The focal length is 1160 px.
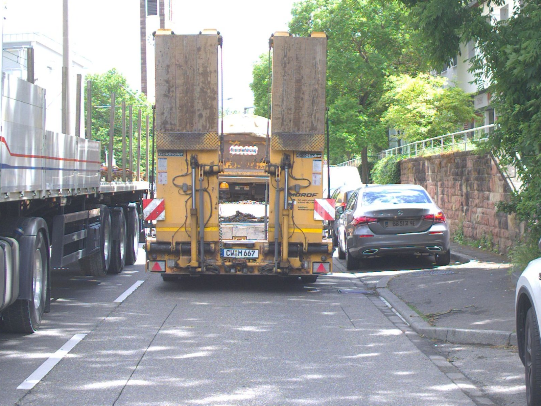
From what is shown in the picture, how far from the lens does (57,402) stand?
8150mm

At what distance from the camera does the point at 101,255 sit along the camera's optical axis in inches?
613

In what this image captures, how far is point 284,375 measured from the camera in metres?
9.38

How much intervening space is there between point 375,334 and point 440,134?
2336 centimetres

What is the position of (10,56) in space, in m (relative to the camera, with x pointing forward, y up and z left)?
(9.75, 1.22, 2.19)

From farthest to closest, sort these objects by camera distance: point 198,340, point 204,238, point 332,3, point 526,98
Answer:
point 332,3, point 204,238, point 526,98, point 198,340

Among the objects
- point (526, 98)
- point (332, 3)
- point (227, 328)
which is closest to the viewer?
point (227, 328)

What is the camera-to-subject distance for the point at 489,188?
2213cm

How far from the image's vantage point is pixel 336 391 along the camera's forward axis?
8.56m

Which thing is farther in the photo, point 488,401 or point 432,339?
point 432,339

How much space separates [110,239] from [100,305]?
1.76m

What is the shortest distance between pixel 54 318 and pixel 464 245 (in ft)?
44.4

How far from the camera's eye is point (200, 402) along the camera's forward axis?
814 centimetres

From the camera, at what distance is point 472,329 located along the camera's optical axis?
1122 cm

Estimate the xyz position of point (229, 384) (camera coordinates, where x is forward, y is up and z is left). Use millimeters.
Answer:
(8895, -1382, 318)

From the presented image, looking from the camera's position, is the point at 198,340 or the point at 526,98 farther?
the point at 526,98

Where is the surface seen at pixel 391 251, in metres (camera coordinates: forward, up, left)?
(19.28, -0.80, -2.01)

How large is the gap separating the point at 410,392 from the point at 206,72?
7.31 metres

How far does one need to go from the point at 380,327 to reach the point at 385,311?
1.51 meters

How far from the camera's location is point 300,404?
27.1 ft

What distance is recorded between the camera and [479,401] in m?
8.24

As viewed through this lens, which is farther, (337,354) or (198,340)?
(198,340)

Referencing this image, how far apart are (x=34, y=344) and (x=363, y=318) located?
4.05 meters
